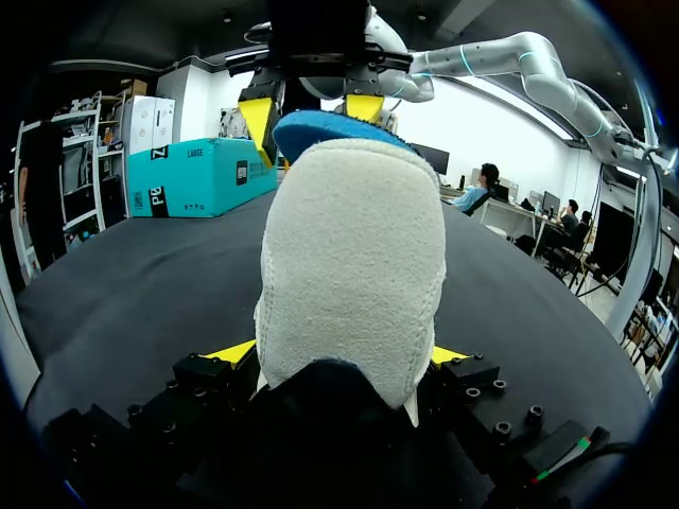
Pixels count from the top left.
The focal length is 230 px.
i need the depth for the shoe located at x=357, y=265 6 centimeters
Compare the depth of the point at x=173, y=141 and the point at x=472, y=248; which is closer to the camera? the point at x=472, y=248
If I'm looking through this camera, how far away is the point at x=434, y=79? 229 centimeters
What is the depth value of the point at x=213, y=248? 26 centimeters
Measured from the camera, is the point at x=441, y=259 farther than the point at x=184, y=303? no
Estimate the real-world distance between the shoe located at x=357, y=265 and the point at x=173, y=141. 371 centimeters
